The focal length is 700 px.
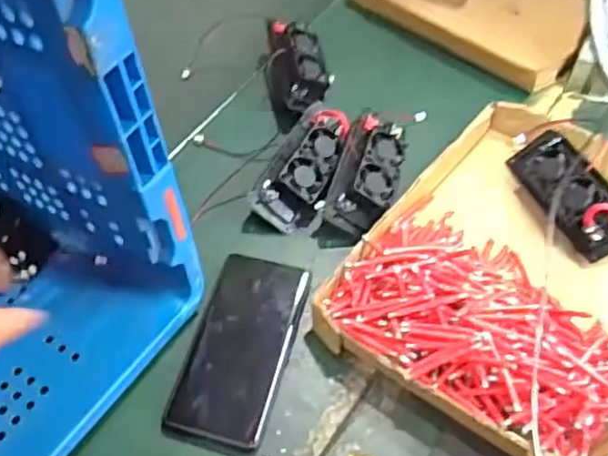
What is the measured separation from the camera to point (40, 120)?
18.38 inches

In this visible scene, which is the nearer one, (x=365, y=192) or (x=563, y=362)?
(x=563, y=362)

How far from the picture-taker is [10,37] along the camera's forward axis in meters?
0.408

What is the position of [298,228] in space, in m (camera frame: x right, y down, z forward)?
(-0.006, 0.001, 0.639)

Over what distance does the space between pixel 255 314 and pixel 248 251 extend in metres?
0.069

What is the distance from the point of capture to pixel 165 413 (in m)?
0.522

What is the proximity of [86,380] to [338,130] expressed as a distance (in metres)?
0.332

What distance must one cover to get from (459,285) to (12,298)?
0.368 meters

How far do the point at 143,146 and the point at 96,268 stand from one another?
189mm

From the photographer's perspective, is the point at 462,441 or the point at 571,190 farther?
the point at 571,190

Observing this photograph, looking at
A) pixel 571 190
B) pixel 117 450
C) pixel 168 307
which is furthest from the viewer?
pixel 571 190

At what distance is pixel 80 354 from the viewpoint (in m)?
0.534

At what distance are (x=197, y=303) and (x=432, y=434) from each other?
0.688ft

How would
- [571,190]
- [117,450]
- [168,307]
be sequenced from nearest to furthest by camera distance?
[117,450] < [168,307] < [571,190]

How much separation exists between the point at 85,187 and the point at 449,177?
0.352 metres

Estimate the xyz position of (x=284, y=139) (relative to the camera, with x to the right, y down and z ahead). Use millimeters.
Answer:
(-20, -86, 687)

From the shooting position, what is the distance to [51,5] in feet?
1.198

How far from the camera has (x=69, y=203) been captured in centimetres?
53.0

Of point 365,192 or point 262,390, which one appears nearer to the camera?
point 262,390

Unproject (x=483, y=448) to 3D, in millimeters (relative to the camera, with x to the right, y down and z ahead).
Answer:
(131, 162, 514)

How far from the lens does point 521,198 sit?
0.665 meters

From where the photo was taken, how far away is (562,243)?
0.632m

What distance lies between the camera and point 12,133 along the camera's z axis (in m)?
0.495
